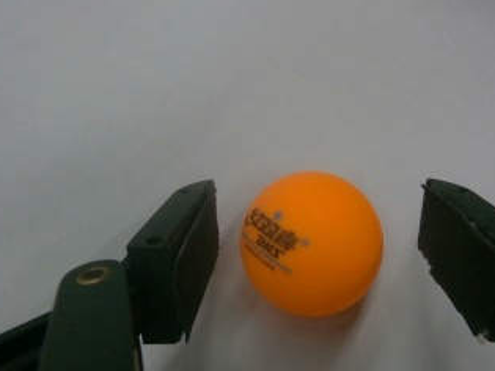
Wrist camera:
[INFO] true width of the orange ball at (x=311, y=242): 3.8 cm
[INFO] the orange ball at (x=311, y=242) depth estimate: 7.9 cm
